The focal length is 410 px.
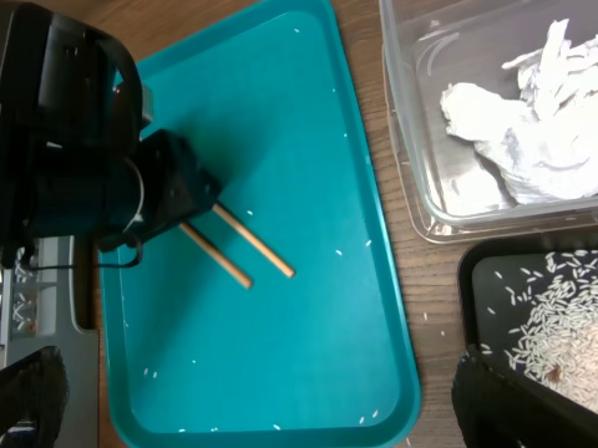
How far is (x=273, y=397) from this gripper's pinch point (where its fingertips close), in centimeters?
28.3

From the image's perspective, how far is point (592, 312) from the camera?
285 millimetres

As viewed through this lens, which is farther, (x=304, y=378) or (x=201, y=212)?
(x=304, y=378)

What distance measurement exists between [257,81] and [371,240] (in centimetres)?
19.6

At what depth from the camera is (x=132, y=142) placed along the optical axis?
0.275 metres

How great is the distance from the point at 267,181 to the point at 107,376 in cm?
26.1

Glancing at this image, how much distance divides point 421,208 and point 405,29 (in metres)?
0.151

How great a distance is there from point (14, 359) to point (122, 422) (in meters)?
0.122

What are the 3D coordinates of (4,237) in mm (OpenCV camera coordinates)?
(-145, 6, 184)

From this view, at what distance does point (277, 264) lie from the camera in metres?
0.364

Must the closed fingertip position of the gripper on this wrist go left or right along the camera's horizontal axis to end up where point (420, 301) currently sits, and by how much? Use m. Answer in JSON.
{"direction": "right", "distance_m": 0.103}

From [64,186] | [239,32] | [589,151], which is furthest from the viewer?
[239,32]

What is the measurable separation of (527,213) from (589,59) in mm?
103

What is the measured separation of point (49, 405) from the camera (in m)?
0.083

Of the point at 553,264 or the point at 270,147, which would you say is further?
the point at 270,147

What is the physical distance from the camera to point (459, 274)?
31.8 centimetres

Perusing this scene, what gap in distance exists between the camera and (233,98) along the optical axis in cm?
40.8

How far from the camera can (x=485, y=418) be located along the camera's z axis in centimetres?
8.7

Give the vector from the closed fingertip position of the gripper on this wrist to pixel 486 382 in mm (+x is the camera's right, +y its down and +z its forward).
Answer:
(48, -2, -8)

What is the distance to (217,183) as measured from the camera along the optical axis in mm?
382

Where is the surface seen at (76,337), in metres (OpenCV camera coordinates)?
(-0.235, 0.121, 0.405)

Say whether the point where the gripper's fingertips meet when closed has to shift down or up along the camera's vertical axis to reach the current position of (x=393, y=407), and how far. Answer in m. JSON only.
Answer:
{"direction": "down", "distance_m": 0.107}

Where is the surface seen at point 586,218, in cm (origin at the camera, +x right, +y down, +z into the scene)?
(19.3, -0.4, 29.3)

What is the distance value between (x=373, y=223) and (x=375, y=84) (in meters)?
0.124

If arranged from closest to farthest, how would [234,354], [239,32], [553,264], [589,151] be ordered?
[589,151] < [553,264] < [234,354] < [239,32]

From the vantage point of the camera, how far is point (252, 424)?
0.354m

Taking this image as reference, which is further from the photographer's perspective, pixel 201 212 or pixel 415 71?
pixel 415 71
